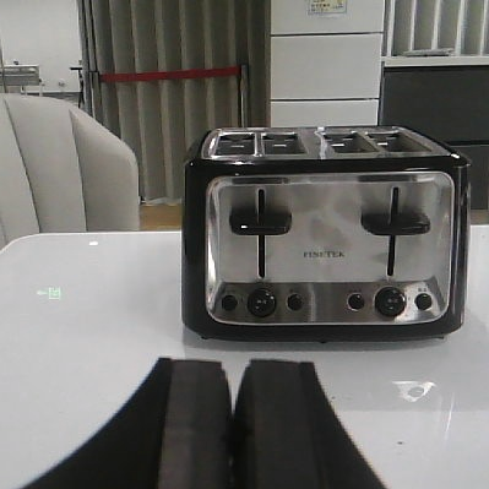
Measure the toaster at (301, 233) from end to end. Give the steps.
Physical span ≈ 24.9 cm
Edge pixels: (183, 233), (467, 233)
Apparent span = 467 - 183 = 284 px
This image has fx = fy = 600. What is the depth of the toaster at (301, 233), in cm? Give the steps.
Distance from the camera = focal length · physical span / apparent span = 600 · 24.9 / 284 = 52.6 cm
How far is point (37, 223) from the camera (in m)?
1.572
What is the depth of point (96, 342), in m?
0.585
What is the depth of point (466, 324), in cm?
60.5
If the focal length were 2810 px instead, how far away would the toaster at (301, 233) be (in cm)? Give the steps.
Distance from the camera = focal length · physical span / apparent span = 2810 · 24.9 / 284 = 246.4 cm
